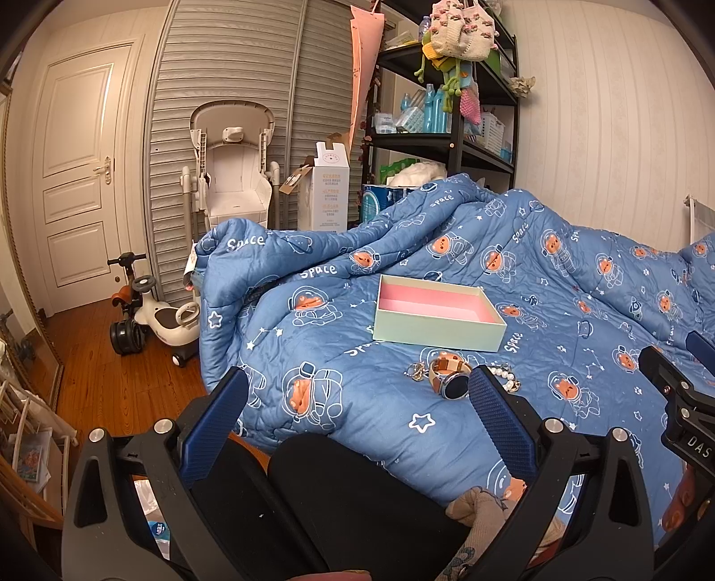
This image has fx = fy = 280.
Q: The ride-on toy at x=151, y=313 or the white high chair at x=233, y=165, which one's closer?
A: ride-on toy
Q: Hey, which is nearer the camera, pixel x=481, y=356 or the blue quilt at x=367, y=393?
A: blue quilt at x=367, y=393
Q: In this image, which is closer: pixel x=461, y=413 or pixel x=170, y=354?
A: pixel x=461, y=413
Q: distance from camera to pixel x=183, y=331, in m? No need to be exact.
A: 1.04
Q: Where along the depth axis is pixel x=181, y=82, counting from the camera, in m? No need to be exact.
A: 0.94
Q: Not the pixel distance, the real one: how far is the white high chair at x=233, y=165 from the ride-on toy at x=151, y=313, in m? No need to be exact.
A: 0.91
Q: Distance of pixel x=461, y=413 relative to the blue quilt at x=367, y=393, in m? No need to be exact.
A: 0.11
Q: Compute the depth of pixel x=320, y=236 in camera coordinates. Measure in m. No need to be exact.
A: 0.56
